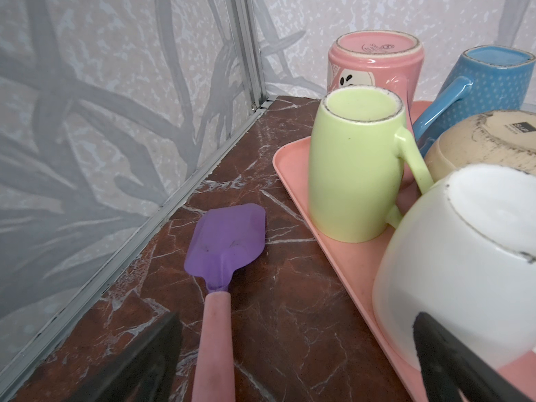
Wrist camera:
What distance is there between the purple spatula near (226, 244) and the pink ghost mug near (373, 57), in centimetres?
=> 18.5 centimetres
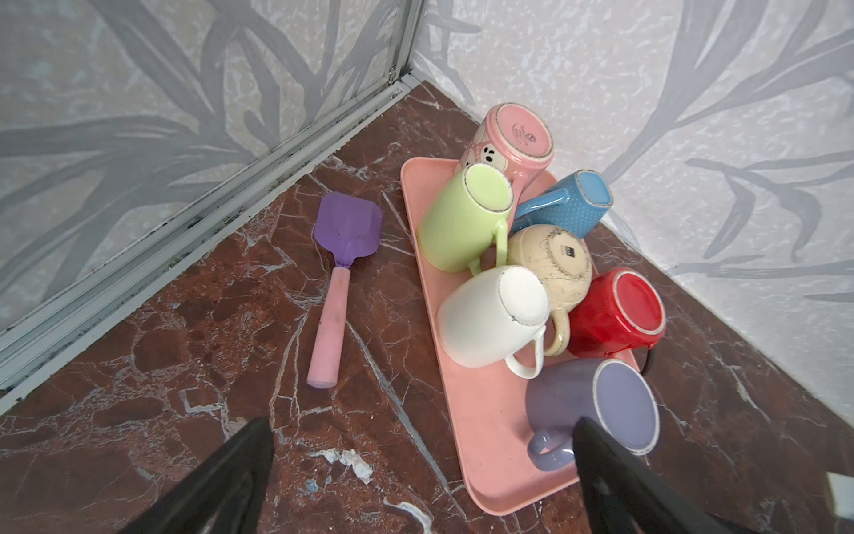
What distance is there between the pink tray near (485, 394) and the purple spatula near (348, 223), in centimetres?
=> 22.5 centimetres
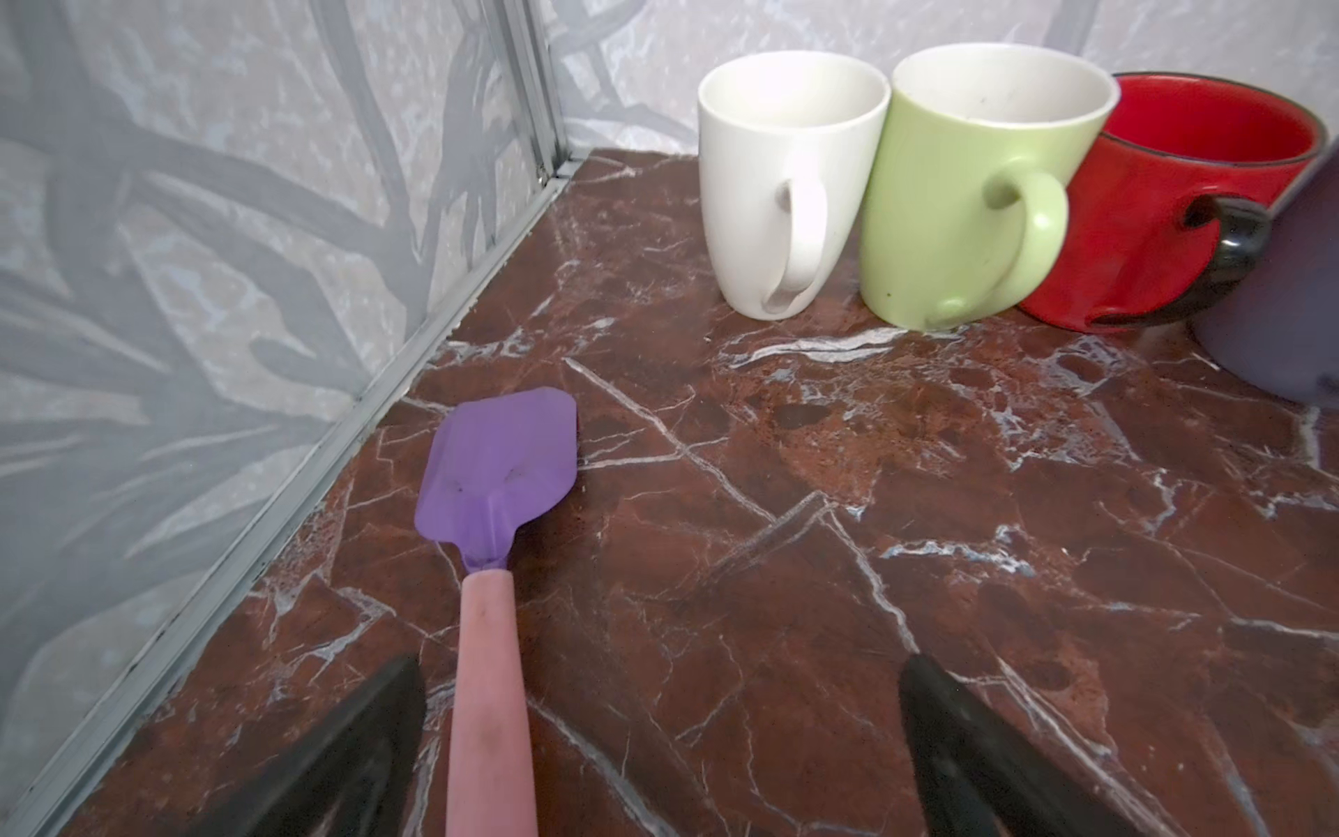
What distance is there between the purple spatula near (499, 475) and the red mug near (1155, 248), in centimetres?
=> 29.2 centimetres
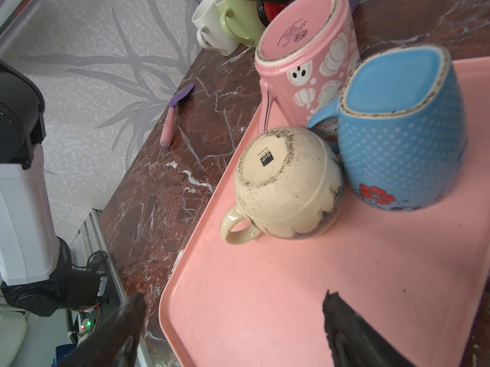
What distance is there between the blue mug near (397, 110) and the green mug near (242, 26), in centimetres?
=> 40.3 centimetres
